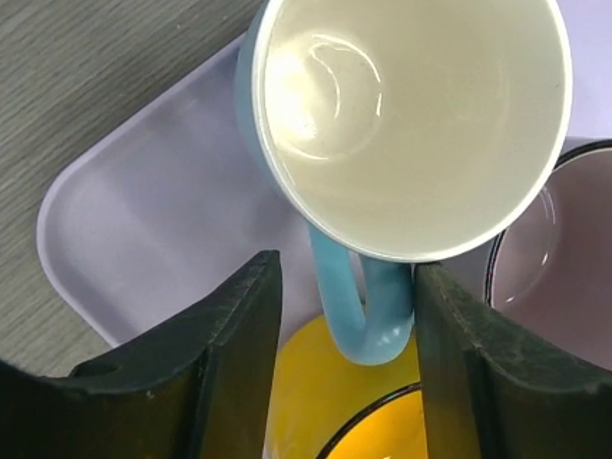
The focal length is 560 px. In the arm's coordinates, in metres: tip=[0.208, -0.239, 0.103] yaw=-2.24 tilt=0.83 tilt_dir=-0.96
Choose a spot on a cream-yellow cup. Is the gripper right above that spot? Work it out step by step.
Cream-yellow cup: at (344, 425)
Spot straight below the gripper: (284, 223)
Error right in the image ≈ 0.002 m
Error up in the image ≈ -0.048 m
Image right, in the arm's axes = (cos(yaw), sin(yaw)) = (cos(-2.24), sin(-2.24)) = (-0.620, -0.784)
Image up, in the arm's axes = (-sin(yaw), cos(yaw)) = (0.784, -0.620)
Move = error right · image right + error up · image up = 0.002 · (-0.620, -0.784) + (-0.048) · (0.784, -0.620) = (-0.039, 0.028) m
Goal = tip + move = (0.208, -0.239) + (-0.039, 0.028) = (0.169, -0.211) m
Length of the move = √((-0.039)² + 0.028²) = 0.048 m
Lined up (within 0.02 m)? 0.048 ≥ 0.02, so no
